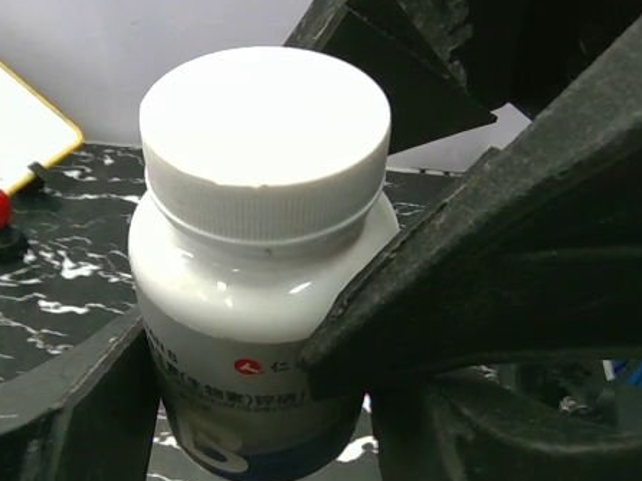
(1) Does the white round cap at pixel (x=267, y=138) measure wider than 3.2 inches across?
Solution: no
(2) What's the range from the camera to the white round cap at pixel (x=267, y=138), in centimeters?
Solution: about 8.1 centimeters
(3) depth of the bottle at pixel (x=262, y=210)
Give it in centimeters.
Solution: about 7.8 centimeters
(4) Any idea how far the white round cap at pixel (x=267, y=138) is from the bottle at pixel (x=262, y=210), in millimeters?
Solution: about 11 millimeters
